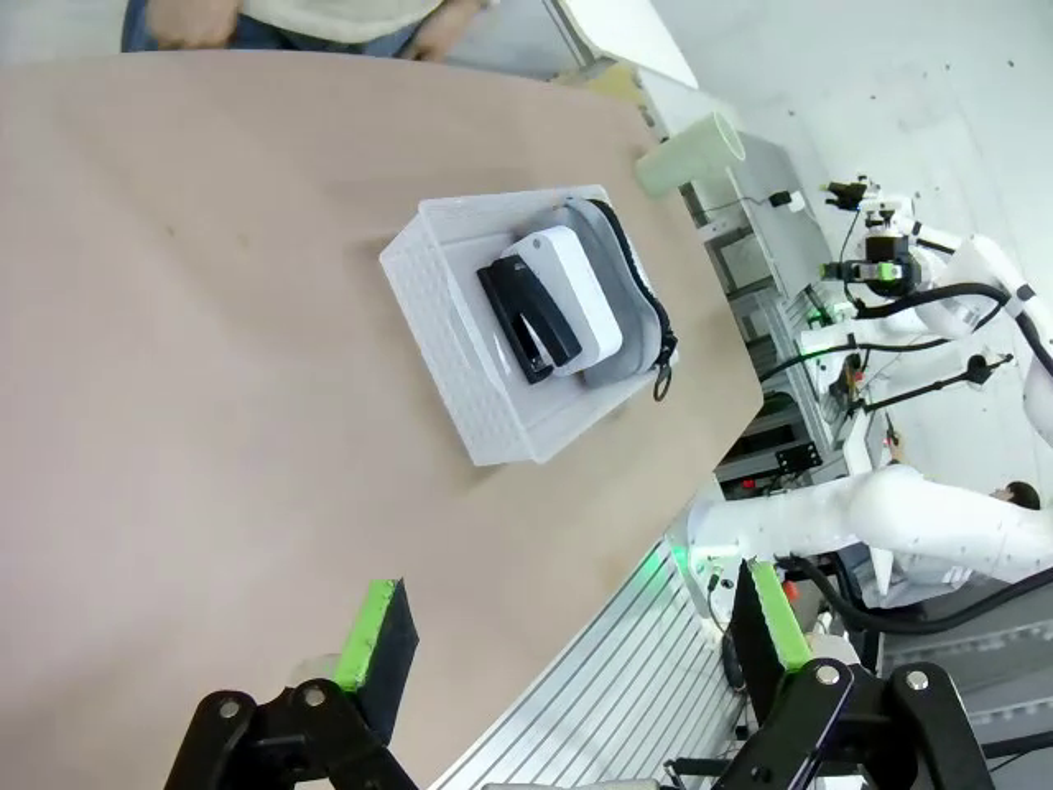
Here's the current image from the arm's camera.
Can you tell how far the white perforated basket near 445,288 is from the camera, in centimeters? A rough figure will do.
43 cm
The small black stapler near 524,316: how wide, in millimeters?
53 mm
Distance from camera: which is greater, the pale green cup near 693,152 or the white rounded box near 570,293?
the pale green cup
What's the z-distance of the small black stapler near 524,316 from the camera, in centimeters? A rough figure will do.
54 cm
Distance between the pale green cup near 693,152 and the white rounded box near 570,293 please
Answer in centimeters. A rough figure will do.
44 cm
